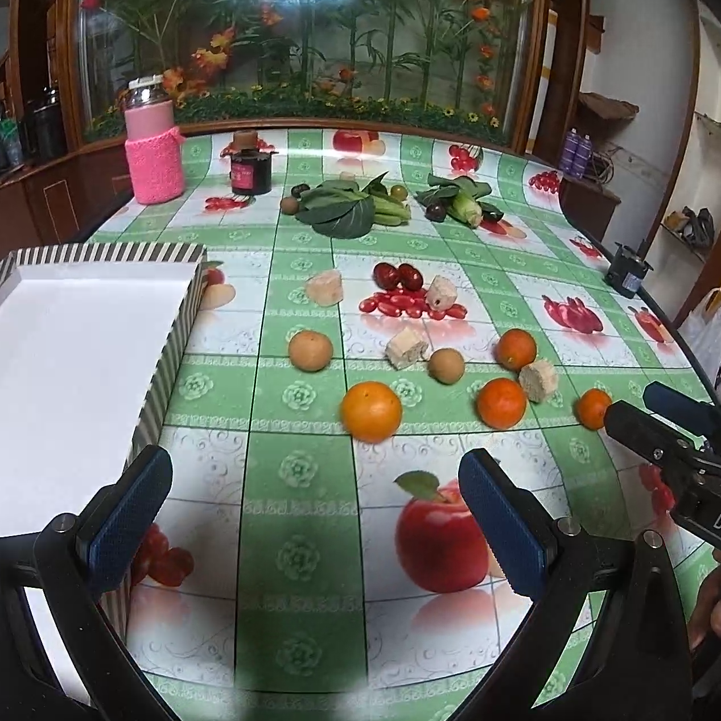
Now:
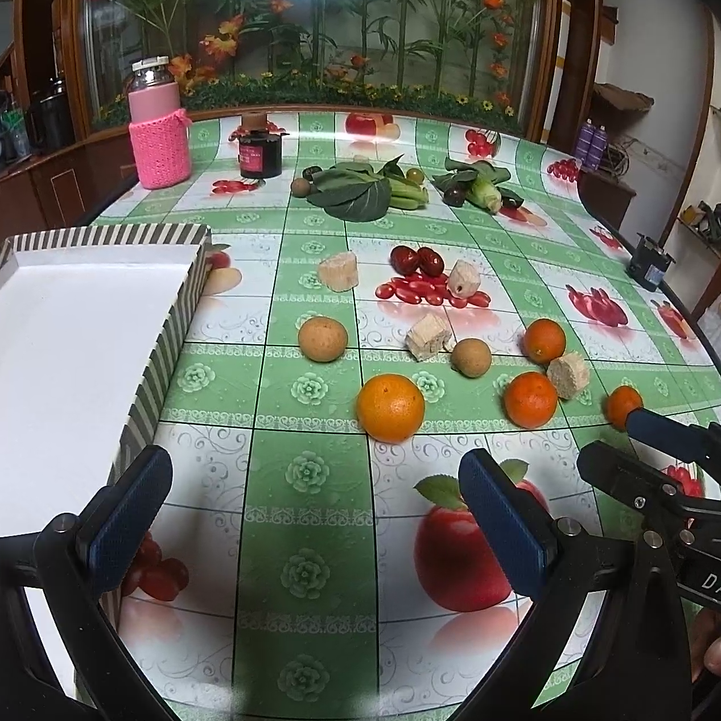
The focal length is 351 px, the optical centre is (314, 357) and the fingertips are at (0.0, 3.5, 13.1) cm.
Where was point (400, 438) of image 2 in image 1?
[381, 438]
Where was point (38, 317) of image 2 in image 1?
[44, 329]
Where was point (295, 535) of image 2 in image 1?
[288, 523]
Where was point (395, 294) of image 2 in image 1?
[377, 308]
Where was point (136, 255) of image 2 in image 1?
[137, 271]
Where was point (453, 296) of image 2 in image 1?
[432, 309]
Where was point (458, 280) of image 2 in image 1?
[436, 294]
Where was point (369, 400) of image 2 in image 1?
[352, 405]
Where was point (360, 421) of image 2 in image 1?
[345, 424]
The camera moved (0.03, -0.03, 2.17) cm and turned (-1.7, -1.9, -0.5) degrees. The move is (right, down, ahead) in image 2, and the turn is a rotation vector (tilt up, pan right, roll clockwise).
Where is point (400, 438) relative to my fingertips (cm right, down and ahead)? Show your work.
In image 1: (381, 438)
Lens distortion: small
Without the rotation = (381, 438) rotated by (1.7, 1.9, 0.5) degrees = (392, 428)
Disparity in y = 428 - 438 = -10 px
Pixels from centre = 428 - 357 = 71 px
Depth = (focal length * move down - pixels from centre * move ahead) / disparity = (351 * (-0.03) - 71 * 2.17) / (-10) = (-10.53 - 154.07) / (-10) = -164.6 / (-10) = 16.5 cm
Right of the camera ≈ 4.2 cm
Down from the camera ≈ 3.9 cm
From the fingertips = (right, down, depth) - fingertips = (4.2, 3.9, 16.5) - (0.0, 3.5, 13.1) = (4.2, 0.4, 3.4) cm
Is that point where the fingertips would close? no
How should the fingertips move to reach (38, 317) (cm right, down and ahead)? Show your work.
In image 1: (44, 329)
Lens distortion: too large to triangulate
Depth ≈ 21.3 cm
Right of the camera ≈ -21.8 cm
Down from the camera ≈ -3.1 cm
From the fingertips = (right, down, depth) - fingertips = (-21.8, -3.1, 21.3) - (0.0, 3.5, 13.1) = (-21.8, -6.6, 8.2) cm
Is that point where the fingertips would close? no
